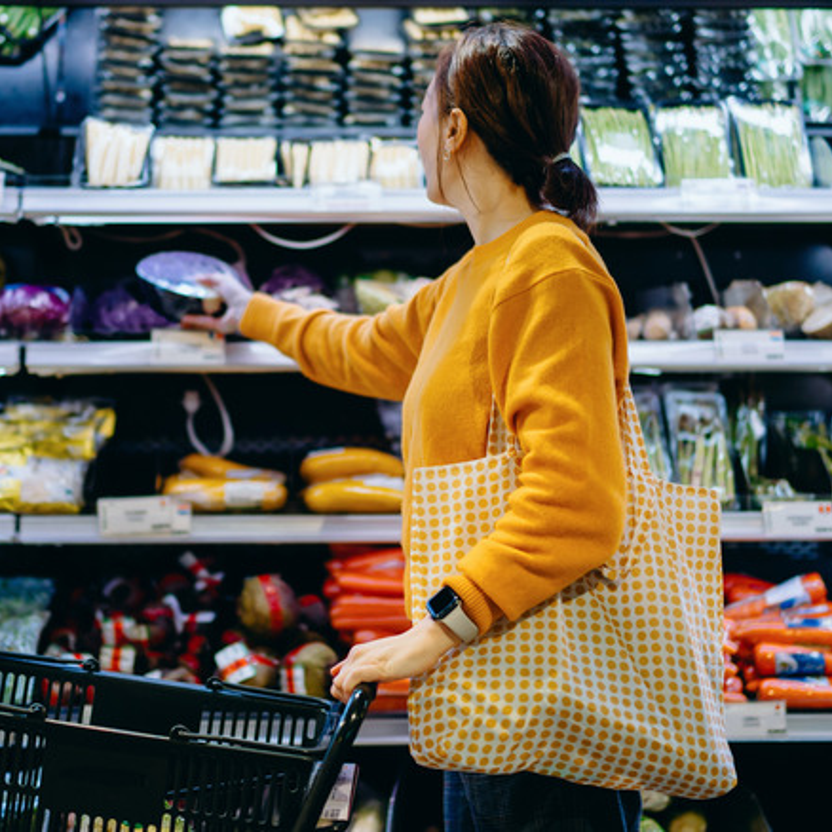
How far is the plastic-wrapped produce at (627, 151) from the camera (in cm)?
251.2
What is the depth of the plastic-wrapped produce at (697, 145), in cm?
254.3
